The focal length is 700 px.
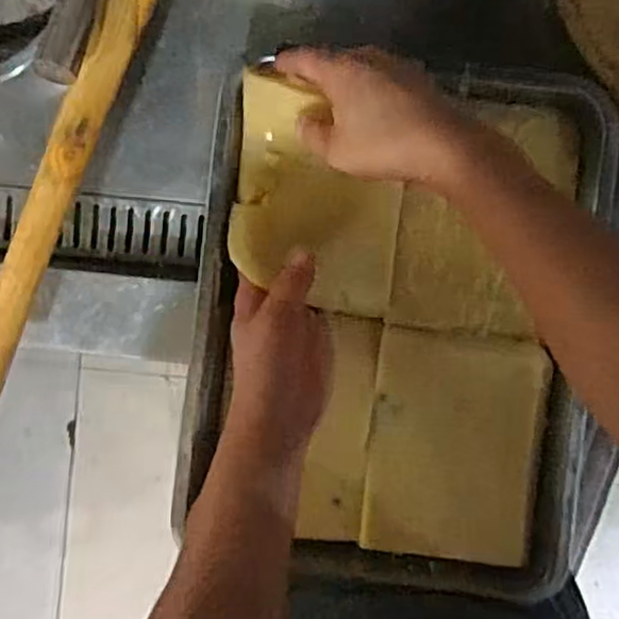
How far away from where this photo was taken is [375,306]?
517 mm

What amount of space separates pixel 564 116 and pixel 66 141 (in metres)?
0.341

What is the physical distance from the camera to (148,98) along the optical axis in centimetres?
56.8

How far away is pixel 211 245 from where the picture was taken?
1.641 feet

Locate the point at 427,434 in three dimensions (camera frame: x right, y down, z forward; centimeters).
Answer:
(9.0, 8.9, 54.1)

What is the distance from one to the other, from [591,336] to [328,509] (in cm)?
27.4

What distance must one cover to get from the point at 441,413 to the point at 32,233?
31.4 centimetres

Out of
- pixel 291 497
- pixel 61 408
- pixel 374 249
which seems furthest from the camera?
pixel 61 408

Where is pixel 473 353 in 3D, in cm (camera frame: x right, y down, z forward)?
(12.4, 2.9, 52.6)

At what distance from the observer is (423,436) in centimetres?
54.1

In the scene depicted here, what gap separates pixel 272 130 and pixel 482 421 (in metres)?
0.265

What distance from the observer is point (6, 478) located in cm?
146.7

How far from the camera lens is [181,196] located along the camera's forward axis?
58.9 cm

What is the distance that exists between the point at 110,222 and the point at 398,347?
266 millimetres

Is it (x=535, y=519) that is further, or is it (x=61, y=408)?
(x=61, y=408)

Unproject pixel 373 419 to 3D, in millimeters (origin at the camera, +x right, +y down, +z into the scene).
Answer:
(50, 78, 543)

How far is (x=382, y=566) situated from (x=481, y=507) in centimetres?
8.5

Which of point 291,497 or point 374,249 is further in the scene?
point 374,249

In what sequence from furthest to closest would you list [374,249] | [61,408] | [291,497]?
[61,408] > [374,249] > [291,497]

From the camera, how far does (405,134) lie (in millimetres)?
388

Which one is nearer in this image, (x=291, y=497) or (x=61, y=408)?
(x=291, y=497)

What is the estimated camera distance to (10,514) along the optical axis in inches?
59.06

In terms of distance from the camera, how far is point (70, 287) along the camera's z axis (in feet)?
1.844
